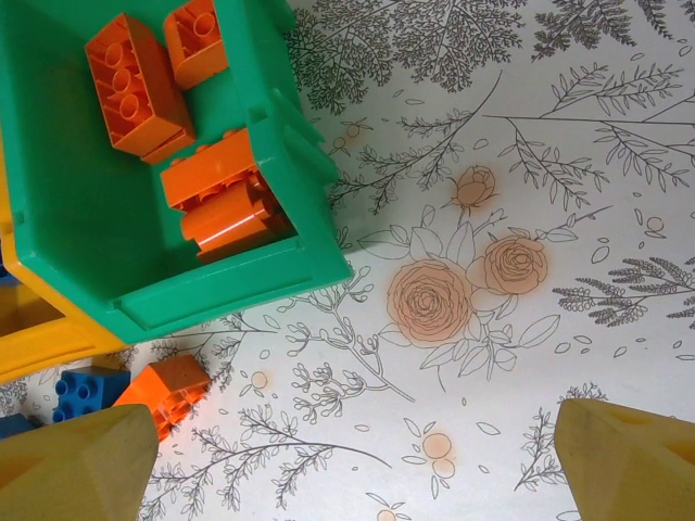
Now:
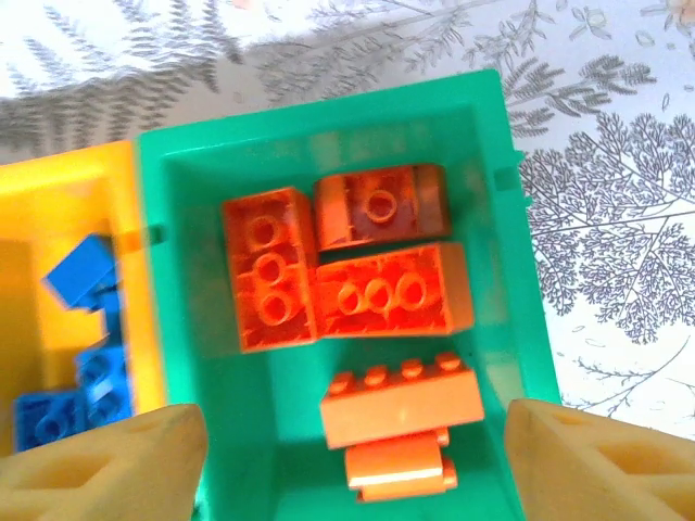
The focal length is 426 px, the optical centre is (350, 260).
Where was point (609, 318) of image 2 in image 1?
[424, 76]
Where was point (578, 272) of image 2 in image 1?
[391, 44]
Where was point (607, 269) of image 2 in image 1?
[417, 34]
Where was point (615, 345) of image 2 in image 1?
[433, 99]
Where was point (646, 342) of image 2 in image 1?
[461, 88]
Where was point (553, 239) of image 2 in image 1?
[366, 23]
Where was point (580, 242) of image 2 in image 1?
[390, 18]
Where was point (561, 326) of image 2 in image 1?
[383, 94]
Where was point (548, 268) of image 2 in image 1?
[366, 48]
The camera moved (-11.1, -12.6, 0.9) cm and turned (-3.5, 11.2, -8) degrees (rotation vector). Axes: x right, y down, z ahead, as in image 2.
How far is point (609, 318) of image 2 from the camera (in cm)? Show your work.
In image 1: (424, 76)
Lens distortion: small
With the camera's turn undone = (424, 76) rotated by (3.5, -11.2, 8) degrees = (368, 55)
Disparity in y = 55 - 318 = -263 px
Pixels from centre = 55 - 260 = -205 px
Depth = (focal length · move down - pixels from centre · move ahead) / disparity = (426 · (-12.6) - (-205) · 0.9) / (-263) = (-5367.6 - (-184.5)) / (-263) = -5183.1 / (-263) = 19.7 cm
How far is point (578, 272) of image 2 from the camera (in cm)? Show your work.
In image 1: (391, 44)
Lens distortion: small
With the camera's turn undone = (391, 44) rotated by (3.5, -11.2, 8) degrees = (340, 14)
Disparity in y = 14 - 272 = -258 px
Pixels from centre = 14 - 260 = -246 px
Depth = (focal length · move down - pixels from centre · move ahead) / disparity = (426 · (-12.6) - (-246) · 0.9) / (-258) = (-5367.6 - (-221.4)) / (-258) = -5146.2 / (-258) = 19.9 cm
